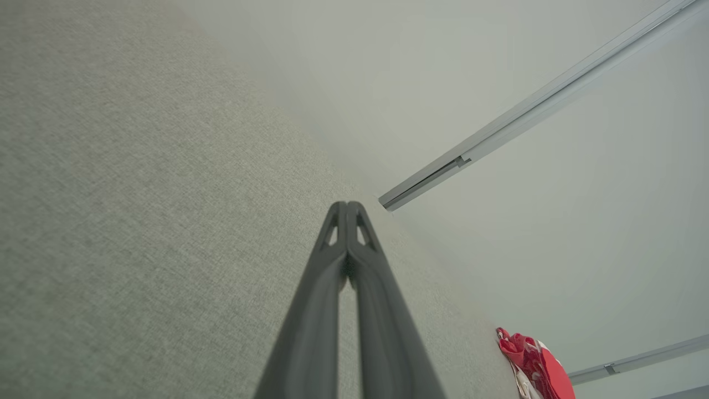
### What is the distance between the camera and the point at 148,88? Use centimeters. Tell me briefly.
Around 22.7 centimeters.

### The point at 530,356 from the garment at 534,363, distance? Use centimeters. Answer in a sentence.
It's about 1.3 centimeters.

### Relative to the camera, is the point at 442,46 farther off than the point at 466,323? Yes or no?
Yes.

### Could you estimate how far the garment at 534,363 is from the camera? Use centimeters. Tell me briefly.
Roughly 48.6 centimeters.

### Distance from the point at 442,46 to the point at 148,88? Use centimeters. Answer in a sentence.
They're about 56.6 centimeters apart.

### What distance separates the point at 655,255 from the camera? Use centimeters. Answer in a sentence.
Its depth is about 74.3 centimeters.

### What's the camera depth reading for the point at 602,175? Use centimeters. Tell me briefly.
Estimated at 66.4 centimeters.

